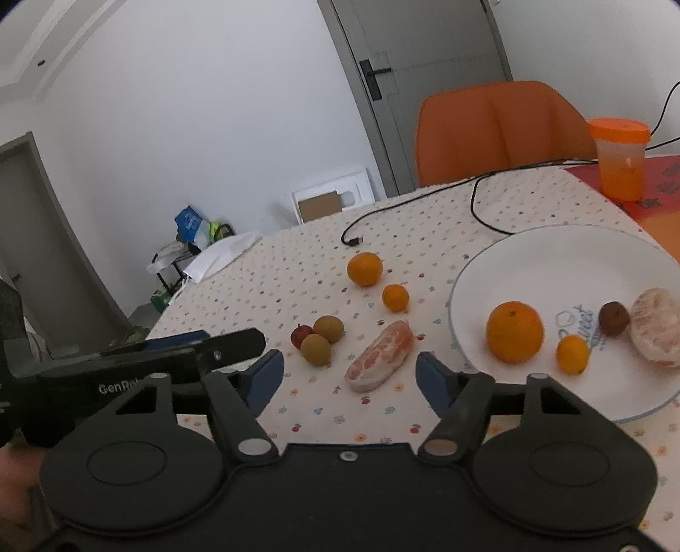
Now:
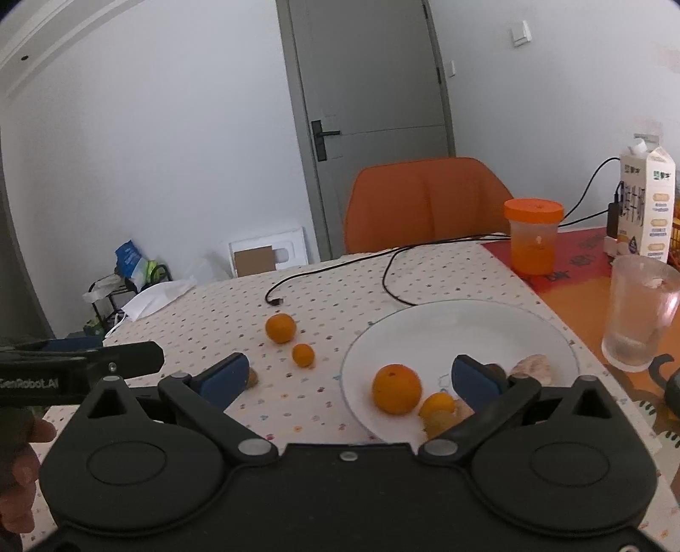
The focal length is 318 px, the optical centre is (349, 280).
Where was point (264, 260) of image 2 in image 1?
[329, 207]
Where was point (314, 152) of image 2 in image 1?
[367, 91]
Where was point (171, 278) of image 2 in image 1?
[235, 234]
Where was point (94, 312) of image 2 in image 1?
[160, 282]
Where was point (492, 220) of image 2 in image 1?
[567, 145]
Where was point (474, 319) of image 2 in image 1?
[583, 246]
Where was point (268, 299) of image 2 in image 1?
[345, 240]
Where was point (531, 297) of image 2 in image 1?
[631, 223]
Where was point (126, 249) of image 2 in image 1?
[186, 214]
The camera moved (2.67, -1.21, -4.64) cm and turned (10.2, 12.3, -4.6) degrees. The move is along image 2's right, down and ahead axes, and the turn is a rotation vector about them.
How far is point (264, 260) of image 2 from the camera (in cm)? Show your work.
Same point in image 1: (329, 207)
Lens distortion: small
With the camera's turn undone = (329, 207) rotated by (-10.2, -12.3, 4.6) degrees = (264, 259)
Shift in y = 259 − 260 = -1 px, too small to triangulate
Estimated depth ≈ 180.7 cm
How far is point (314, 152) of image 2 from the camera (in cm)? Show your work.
Same point in image 1: (367, 91)
Lens distortion: too large to triangulate
Estimated depth ≈ 164.7 cm
